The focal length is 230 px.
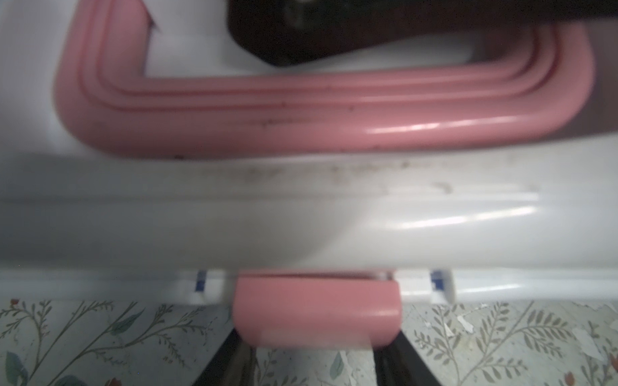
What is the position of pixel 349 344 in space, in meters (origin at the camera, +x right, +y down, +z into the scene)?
(0.012, 0.043, 0.068)

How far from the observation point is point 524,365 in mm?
128

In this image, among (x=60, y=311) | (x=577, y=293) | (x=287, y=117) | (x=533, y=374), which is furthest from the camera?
(x=60, y=311)

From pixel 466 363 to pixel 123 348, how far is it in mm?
212

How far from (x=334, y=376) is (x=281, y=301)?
0.336ft

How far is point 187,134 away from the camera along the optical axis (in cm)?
4.8

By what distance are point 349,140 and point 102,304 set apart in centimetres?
20.3

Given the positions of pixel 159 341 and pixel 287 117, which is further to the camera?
pixel 159 341

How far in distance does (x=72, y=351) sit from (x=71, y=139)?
174mm

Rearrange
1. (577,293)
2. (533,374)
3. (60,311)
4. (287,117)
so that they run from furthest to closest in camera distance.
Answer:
(60,311) → (533,374) → (577,293) → (287,117)

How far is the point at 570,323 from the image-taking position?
133 mm

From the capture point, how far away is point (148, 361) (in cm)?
14.4

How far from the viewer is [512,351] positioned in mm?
131

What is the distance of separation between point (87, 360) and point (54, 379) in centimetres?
2.1

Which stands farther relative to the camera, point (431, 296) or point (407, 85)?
point (431, 296)

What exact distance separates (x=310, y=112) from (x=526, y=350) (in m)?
0.18

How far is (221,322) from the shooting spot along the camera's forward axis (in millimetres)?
148

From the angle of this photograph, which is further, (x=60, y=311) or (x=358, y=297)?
(x=60, y=311)

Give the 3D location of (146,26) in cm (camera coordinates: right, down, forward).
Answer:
(-4.6, -4.4, 6.5)

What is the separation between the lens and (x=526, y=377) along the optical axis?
0.13 m

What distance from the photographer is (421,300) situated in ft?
0.24

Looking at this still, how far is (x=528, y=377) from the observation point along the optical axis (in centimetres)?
12.7

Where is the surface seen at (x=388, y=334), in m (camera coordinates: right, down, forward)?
(0.023, 0.038, 0.065)
